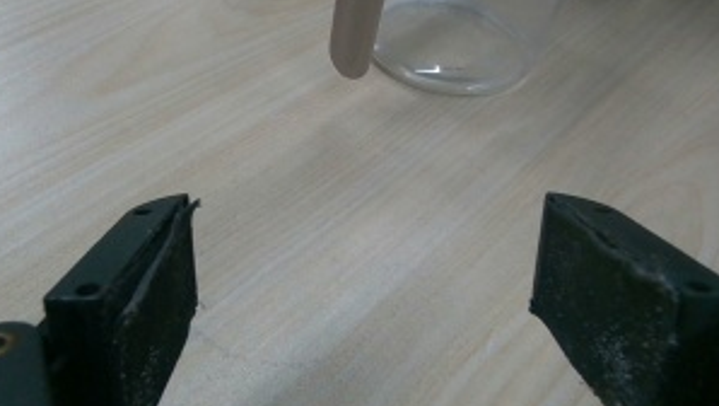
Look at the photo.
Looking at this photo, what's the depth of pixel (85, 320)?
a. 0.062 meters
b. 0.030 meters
a
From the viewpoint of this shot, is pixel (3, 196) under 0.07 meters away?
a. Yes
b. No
b
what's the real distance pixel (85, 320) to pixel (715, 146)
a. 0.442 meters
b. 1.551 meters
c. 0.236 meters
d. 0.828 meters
c
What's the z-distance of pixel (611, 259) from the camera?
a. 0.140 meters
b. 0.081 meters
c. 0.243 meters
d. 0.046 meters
b
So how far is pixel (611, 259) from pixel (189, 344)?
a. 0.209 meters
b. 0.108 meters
b
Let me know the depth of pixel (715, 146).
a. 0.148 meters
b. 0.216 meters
b
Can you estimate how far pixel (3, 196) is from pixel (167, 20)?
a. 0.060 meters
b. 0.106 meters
b
